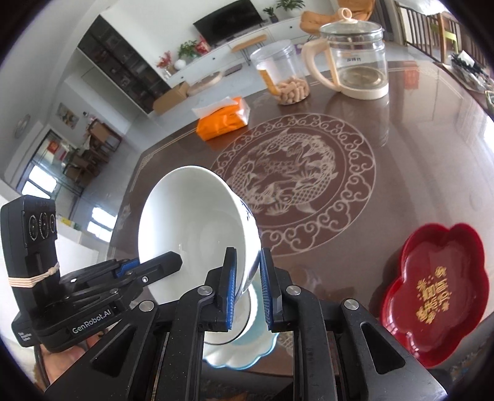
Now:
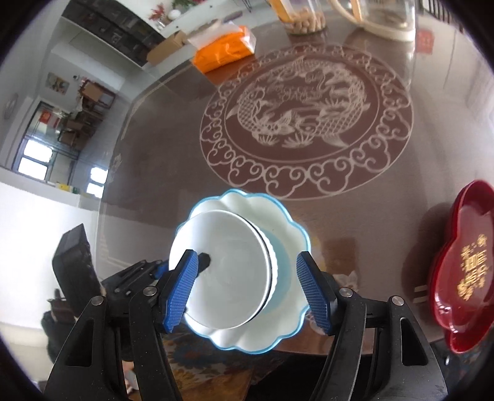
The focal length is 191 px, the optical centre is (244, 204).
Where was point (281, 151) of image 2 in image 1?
[264, 218]
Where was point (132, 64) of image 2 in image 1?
[139, 110]
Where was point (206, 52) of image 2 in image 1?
[207, 123]
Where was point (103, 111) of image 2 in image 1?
[108, 153]
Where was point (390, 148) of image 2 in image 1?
[351, 210]
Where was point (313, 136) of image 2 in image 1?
[289, 205]
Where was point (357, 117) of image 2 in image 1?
[326, 186]
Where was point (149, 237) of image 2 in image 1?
hidden
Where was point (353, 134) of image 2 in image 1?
[321, 200]
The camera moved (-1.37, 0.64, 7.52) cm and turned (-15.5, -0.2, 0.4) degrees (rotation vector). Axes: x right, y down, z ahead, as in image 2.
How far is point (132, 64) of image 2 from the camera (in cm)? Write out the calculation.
Same point in image 1: (139, 110)
Lens distortion: too large to triangulate
Depth ≈ 262.6 cm
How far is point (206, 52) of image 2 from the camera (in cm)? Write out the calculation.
Same point in image 1: (207, 123)
Lens distortion: too large to triangulate
Depth ≈ 33.0 cm
